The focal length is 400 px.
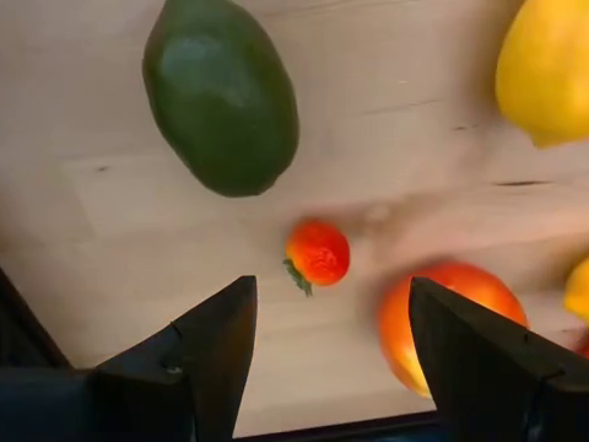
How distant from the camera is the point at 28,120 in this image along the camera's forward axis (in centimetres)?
17.7

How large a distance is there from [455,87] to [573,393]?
6.55 inches

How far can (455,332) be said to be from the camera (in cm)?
7.4

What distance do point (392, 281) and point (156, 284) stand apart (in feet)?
0.485

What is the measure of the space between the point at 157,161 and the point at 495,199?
182mm

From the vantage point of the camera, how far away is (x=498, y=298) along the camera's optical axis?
0.213m

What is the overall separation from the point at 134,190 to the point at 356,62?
125 millimetres

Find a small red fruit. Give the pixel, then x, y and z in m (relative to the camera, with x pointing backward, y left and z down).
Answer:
(317, 251), at (-0.198, -0.011, 0.015)

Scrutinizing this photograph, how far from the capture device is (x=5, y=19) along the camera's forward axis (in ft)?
0.502

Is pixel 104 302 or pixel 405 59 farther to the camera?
pixel 104 302

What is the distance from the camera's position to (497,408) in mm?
58

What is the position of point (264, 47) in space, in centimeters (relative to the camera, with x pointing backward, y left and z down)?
(-13.1, 1.0, -5.7)

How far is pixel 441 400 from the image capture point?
0.074 m

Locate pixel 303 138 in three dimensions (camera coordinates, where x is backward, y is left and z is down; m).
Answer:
(-0.193, -0.004, -0.040)

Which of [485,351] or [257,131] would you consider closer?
[485,351]

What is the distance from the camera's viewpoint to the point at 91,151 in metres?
0.188

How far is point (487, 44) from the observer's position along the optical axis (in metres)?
0.174

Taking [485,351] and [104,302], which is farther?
[104,302]

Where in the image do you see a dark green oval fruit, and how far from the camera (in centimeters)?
(220, 95), 12.6 centimeters
